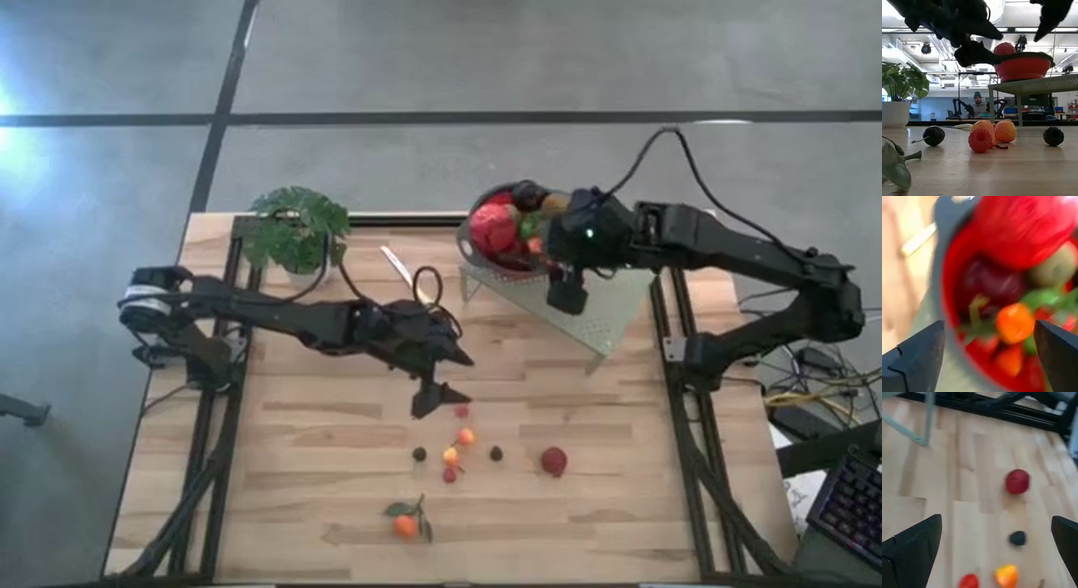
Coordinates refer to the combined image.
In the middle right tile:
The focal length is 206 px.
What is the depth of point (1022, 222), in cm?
13.5
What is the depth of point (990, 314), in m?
0.179
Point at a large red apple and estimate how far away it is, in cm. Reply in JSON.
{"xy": [1022, 218], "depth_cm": 13.4}
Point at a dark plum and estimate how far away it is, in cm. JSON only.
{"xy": [991, 284], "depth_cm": 17.4}
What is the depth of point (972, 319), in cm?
17.9
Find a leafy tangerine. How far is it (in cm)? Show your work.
Location: (1017, 322)
Endpoints: (1007, 306), (1023, 339)
Span in the image = √((1023 - 1007)² + (339 - 306)²) = 37 px
Actual span ≈ 3.1 cm
Depth = focal length × actual span / span in the image = 206 × 3.1 / 37 = 17.3 cm
